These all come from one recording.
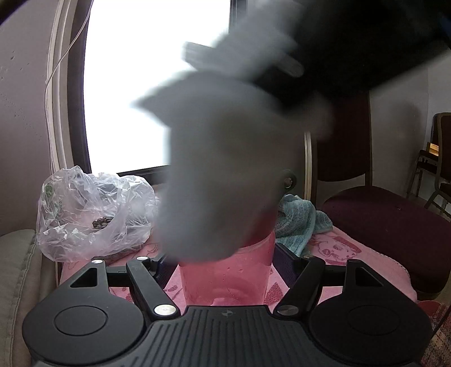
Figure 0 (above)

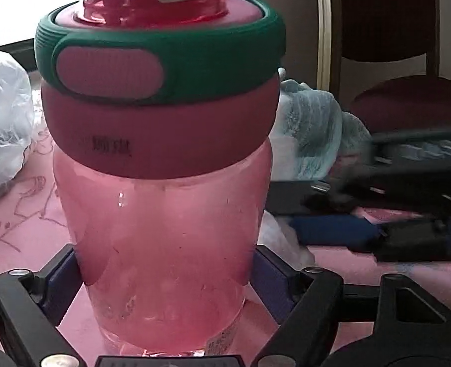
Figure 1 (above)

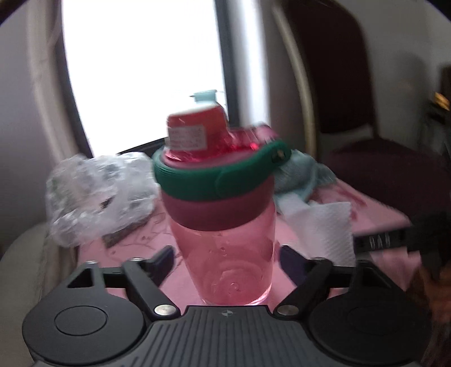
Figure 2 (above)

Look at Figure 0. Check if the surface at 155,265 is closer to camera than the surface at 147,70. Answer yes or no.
yes

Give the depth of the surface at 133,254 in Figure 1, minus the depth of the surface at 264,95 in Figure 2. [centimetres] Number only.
-41.9

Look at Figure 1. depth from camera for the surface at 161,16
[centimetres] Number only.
6.9

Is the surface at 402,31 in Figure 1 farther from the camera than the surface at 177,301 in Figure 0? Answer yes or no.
yes

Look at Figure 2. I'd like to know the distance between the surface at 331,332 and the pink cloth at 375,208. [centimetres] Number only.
32.1

